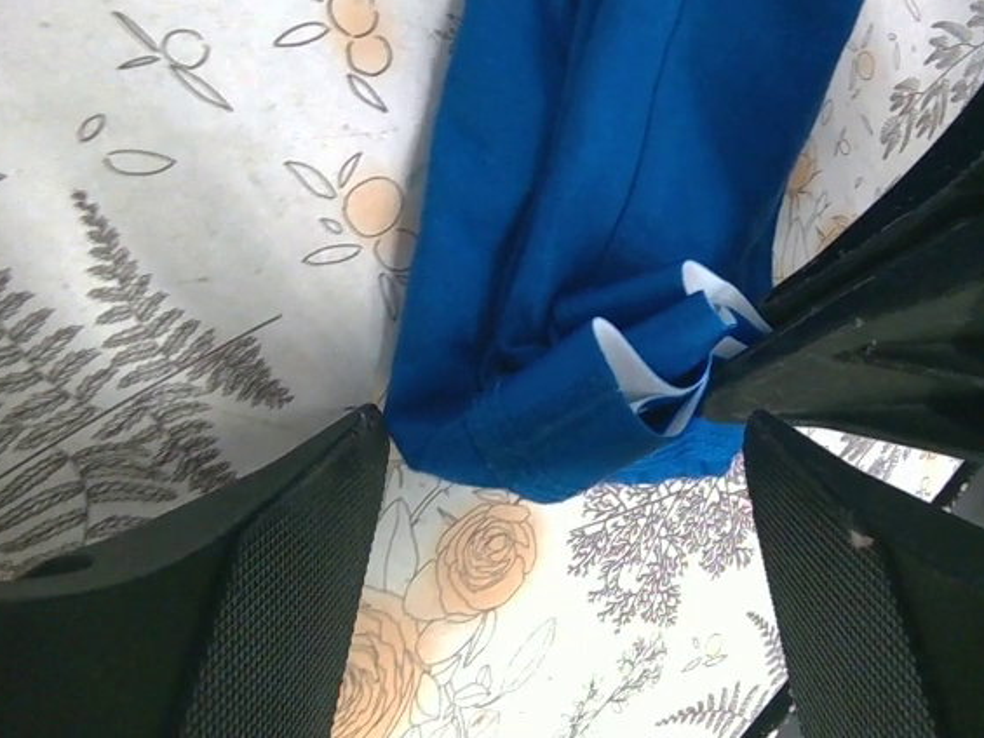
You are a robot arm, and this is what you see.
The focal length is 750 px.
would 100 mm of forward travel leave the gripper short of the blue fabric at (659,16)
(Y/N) N
